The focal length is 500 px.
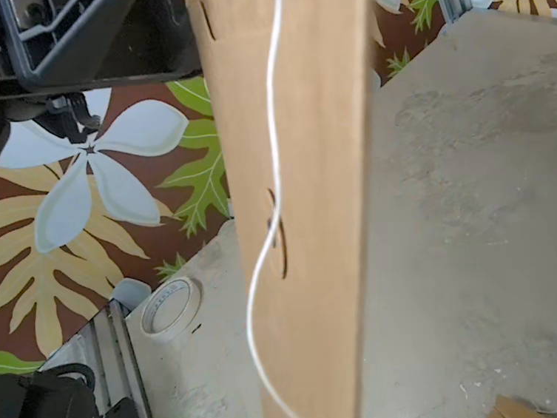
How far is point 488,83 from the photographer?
0.669 m

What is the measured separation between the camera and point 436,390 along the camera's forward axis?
0.419 metres

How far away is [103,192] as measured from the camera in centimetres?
74.7

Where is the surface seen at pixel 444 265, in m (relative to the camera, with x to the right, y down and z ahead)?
(0.176, 0.056, 0.505)

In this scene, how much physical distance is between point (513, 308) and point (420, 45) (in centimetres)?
58.1

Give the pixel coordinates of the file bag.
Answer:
[290, 27]

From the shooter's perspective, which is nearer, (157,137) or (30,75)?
(30,75)

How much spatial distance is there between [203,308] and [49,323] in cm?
26.4

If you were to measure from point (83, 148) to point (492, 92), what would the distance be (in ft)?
1.827

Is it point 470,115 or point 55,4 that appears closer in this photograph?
point 55,4

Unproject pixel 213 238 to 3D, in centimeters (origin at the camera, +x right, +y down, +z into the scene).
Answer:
(-9.4, 4.4, 77.6)

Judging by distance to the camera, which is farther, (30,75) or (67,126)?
(67,126)

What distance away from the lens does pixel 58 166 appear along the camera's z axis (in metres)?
0.711

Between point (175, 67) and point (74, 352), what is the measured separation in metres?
0.653

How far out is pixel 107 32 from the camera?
18.5 centimetres

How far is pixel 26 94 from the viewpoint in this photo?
20.6cm

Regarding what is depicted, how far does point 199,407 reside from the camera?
0.563 m

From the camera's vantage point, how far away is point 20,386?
0.465 metres
